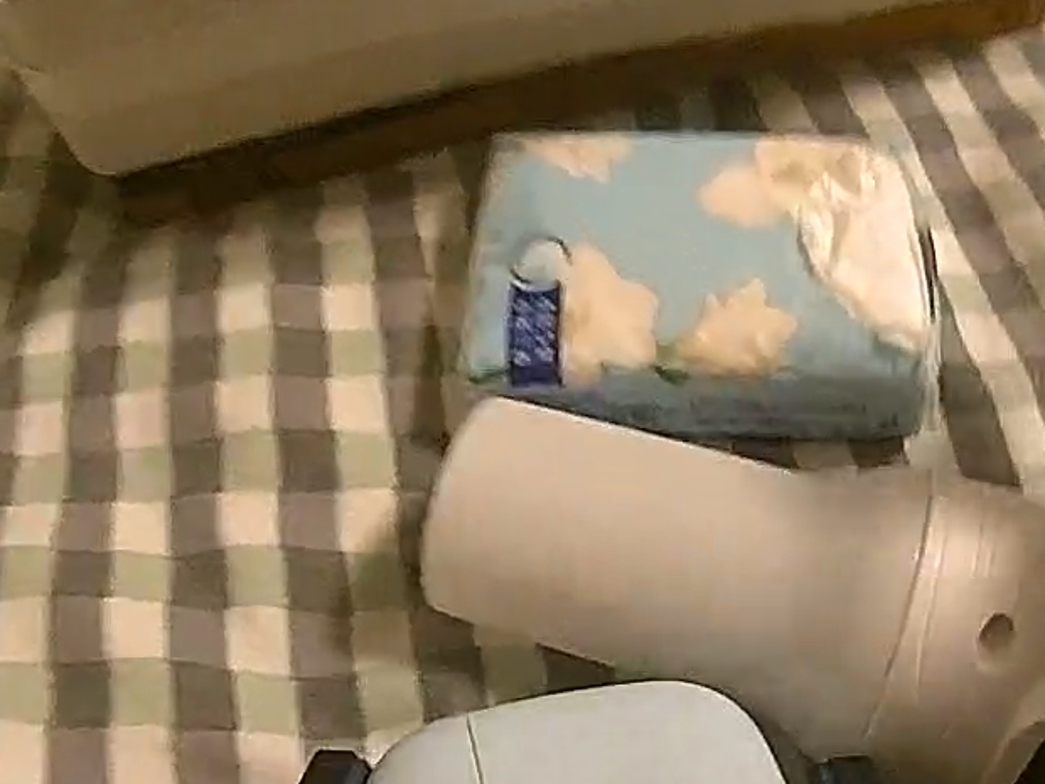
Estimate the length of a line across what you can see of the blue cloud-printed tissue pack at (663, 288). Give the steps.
True size ≈ 7.0 cm
Edges: (466, 288), (931, 288)
Size in pixels = 931 − 466 = 465 px
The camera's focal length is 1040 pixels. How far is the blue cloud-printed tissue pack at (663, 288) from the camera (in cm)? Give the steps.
Depth = focal length × true size / size in pixels = 1040 × 7.0 / 465 = 15.7 cm
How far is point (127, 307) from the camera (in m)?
0.168
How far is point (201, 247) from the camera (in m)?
0.175
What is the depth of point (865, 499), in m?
0.124
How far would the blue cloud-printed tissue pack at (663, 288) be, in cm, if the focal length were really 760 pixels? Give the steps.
Depth = focal length × true size / size in pixels = 760 × 7.0 / 465 = 11.4 cm
